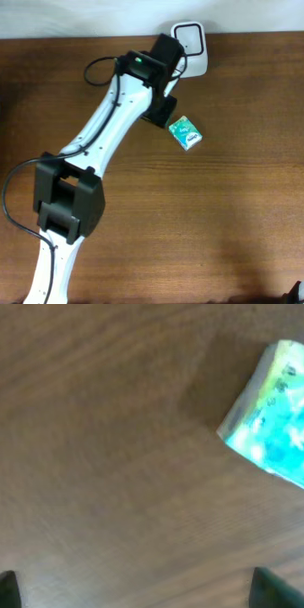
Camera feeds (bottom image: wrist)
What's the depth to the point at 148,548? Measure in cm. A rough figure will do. 20
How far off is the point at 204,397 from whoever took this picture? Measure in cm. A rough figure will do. 19
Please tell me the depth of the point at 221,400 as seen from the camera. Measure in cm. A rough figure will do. 19
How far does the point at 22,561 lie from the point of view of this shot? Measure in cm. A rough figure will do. 21
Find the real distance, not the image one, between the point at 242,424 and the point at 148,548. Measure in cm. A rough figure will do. 9
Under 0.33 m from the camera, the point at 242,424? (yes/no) Yes.
